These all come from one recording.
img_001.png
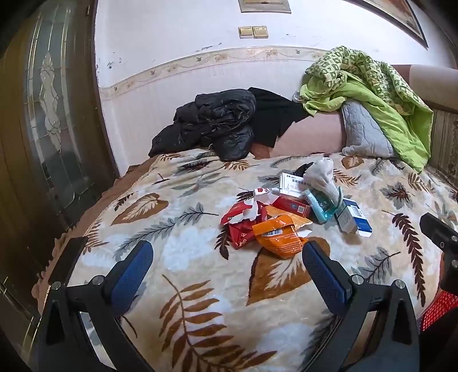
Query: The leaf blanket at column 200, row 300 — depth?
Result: 199 mm
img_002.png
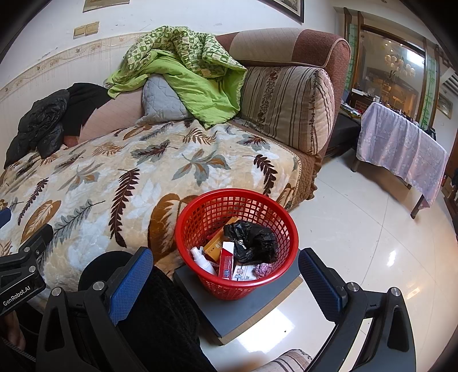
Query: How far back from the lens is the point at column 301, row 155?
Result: 567 mm
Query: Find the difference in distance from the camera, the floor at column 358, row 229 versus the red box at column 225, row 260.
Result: 565 mm
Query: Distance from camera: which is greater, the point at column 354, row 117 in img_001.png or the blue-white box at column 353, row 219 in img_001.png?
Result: the point at column 354, row 117 in img_001.png
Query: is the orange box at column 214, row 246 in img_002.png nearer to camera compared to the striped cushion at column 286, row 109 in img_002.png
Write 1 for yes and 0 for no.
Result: 1
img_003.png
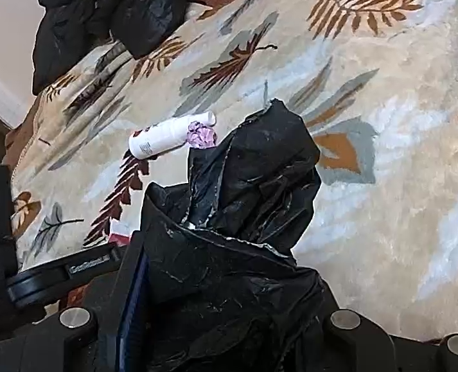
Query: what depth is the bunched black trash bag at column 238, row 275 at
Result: 92 mm
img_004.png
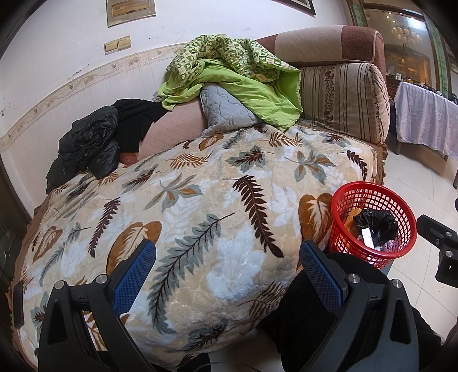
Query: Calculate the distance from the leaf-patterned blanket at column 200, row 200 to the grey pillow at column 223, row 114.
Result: 514 mm
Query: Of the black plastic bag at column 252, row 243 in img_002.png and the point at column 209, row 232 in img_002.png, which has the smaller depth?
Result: the black plastic bag at column 252, row 243 in img_002.png
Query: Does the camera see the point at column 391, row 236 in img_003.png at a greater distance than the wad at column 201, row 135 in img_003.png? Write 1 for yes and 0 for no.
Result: 0
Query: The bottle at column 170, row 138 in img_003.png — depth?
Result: 397 mm
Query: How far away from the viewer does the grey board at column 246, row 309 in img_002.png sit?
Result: 338 mm
